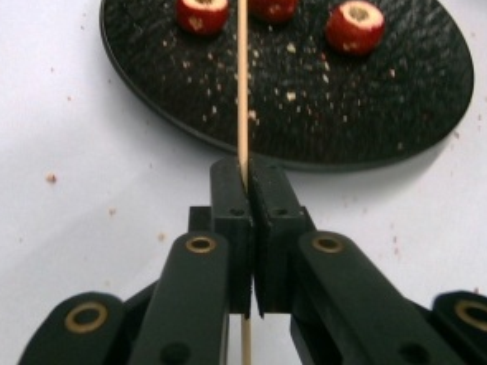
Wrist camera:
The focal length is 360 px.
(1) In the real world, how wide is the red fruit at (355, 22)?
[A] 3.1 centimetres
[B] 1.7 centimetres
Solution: [A]
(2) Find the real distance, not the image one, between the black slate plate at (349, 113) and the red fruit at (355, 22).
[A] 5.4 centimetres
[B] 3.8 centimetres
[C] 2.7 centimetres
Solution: [A]
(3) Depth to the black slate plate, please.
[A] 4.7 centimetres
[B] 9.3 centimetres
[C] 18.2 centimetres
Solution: [C]
